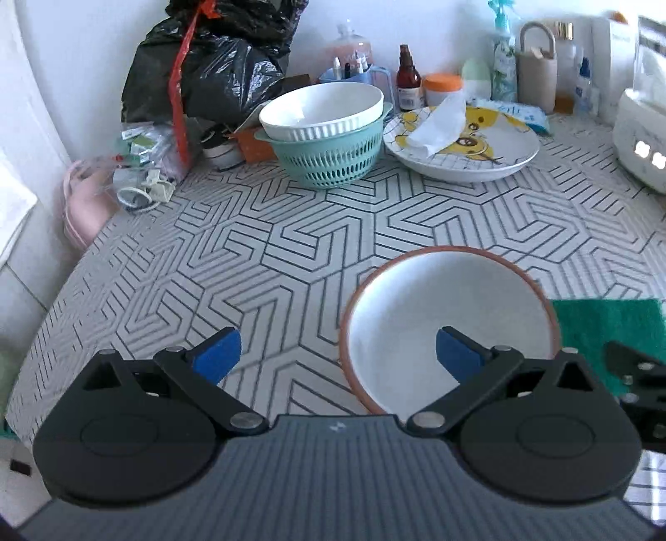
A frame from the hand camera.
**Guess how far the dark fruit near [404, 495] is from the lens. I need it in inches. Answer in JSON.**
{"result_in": null}

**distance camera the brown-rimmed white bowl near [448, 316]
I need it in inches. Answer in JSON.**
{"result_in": 7.9}

